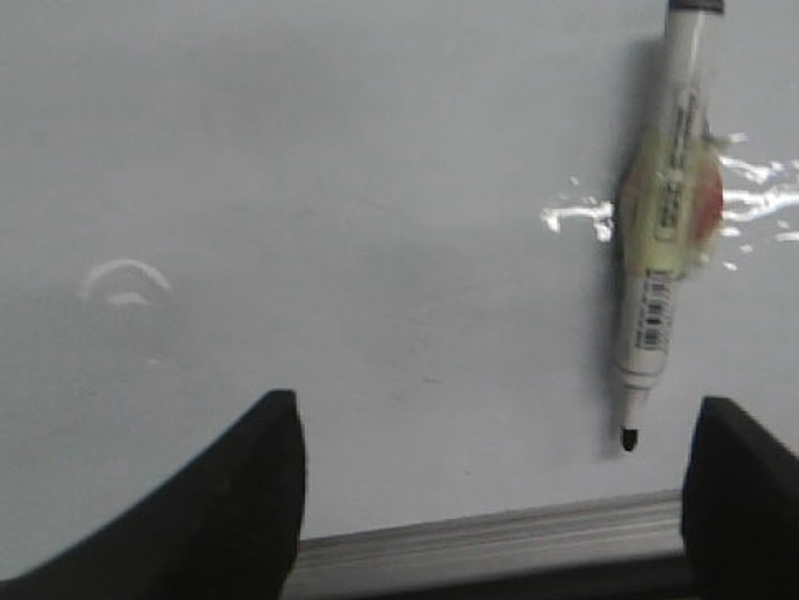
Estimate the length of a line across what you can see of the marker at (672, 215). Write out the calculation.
Real span ≈ 3.0 cm
Opposite edges: (618, 214), (720, 216)
Span in the image = √((720 - 618)² + (216 - 214)²) = 102 px
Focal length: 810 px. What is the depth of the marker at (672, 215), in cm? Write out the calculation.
Depth = focal length × real span / span in the image = 810 × 3.0 / 102 = 23.8 cm
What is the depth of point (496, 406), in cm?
25.4
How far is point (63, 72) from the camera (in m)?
0.24
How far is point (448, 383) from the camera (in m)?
0.25
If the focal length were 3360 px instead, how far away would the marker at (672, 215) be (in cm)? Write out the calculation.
Depth = focal length × real span / span in the image = 3360 × 3.0 / 102 = 98.8 cm
